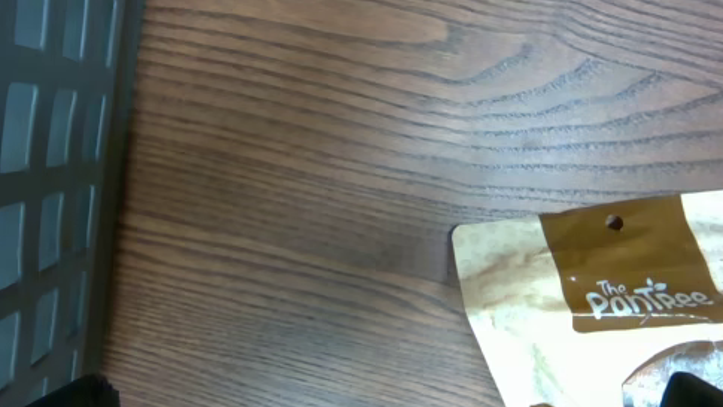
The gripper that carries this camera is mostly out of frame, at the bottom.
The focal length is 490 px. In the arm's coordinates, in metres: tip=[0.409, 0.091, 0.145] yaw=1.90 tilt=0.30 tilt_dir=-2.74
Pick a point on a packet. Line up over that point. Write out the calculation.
Packet: at (619, 289)
Spot straight below the gripper: (383, 252)
Gap right in the image ≈ 0.105 m
Gap up in the image ≈ -0.011 m
Image right, in the arm's axes = (cos(yaw), sin(yaw)) = (cos(1.90), sin(1.90)) = (-0.323, 0.946)
Image up, in the arm's axes = (-sin(yaw), cos(yaw)) = (-0.946, -0.323)
Move = gap right × image right + gap up × image up = 0.105 × (-0.323, 0.946) + (-0.011) × (-0.946, -0.323) = (-0.024, 0.103) m
Target = tip + move = (0.409, 0.091) + (-0.024, 0.103) = (0.385, 0.194) m
Distance to move = √((-0.024)² + 0.103²) = 0.106 m
Lined up already (within 0.02 m)? 0.106 ≥ 0.02, so no
